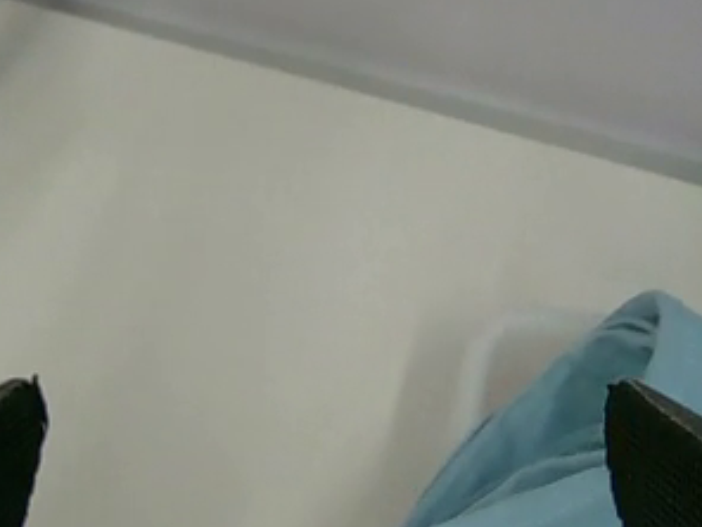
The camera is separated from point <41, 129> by 63.4 centimeters.
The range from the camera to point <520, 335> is 47.6 centimeters.
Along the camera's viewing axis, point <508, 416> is 43.5 centimeters out.
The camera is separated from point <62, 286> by 57.5 centimeters.
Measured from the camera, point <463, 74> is 68.5 centimeters away.
